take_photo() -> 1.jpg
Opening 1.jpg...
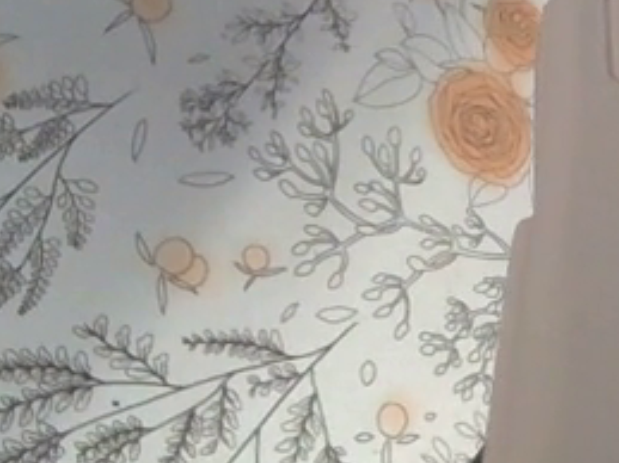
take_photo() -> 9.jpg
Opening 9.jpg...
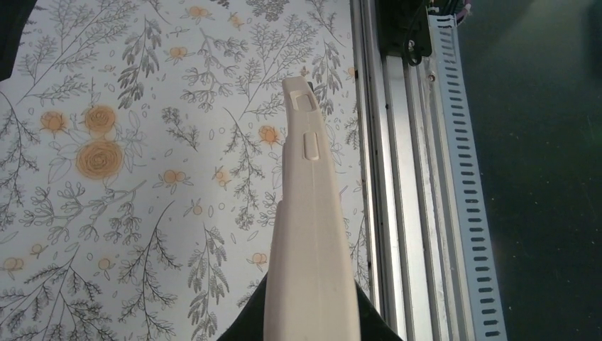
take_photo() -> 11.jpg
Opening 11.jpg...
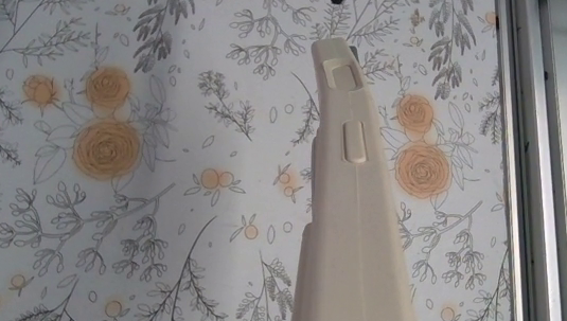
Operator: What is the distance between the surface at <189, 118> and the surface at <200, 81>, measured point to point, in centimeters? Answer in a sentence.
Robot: The surface at <189, 118> and the surface at <200, 81> are 2.7 centimetres apart.
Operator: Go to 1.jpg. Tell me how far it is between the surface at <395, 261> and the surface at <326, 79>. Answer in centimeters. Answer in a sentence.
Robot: In the real scene, the surface at <395, 261> and the surface at <326, 79> are separated by 5.4 centimetres, point to point.
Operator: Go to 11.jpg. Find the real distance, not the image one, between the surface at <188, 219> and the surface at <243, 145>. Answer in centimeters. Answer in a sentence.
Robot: The vector from the surface at <188, 219> to the surface at <243, 145> has a length of 5.8 centimetres.
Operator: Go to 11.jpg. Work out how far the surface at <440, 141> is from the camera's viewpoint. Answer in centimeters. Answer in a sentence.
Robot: The surface at <440, 141> has a depth from the camera of 31.0 centimetres.
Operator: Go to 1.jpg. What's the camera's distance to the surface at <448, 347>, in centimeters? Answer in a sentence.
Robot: The distance between the lens and the surface at <448, 347> is 29.3 centimetres.
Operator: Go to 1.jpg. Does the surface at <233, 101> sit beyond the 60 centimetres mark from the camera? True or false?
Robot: False.
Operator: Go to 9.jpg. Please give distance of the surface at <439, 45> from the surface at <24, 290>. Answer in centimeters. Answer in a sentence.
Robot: Measured point to point, the surface at <439, 45> and the surface at <24, 290> are 51.7 centimetres apart.
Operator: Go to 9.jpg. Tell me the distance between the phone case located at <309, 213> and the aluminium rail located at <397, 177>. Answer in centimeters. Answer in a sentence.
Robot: The aluminium rail located at <397, 177> lies at a distance from the phone case located at <309, 213> of about 30.2 centimetres.
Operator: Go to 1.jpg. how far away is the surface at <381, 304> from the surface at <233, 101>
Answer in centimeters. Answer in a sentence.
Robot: The surface at <233, 101> and the surface at <381, 304> sit about 6.6 centimetres from each other.
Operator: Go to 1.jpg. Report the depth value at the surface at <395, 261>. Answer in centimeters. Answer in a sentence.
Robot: From the lens, the surface at <395, 261> is about 29.2 centimetres away.
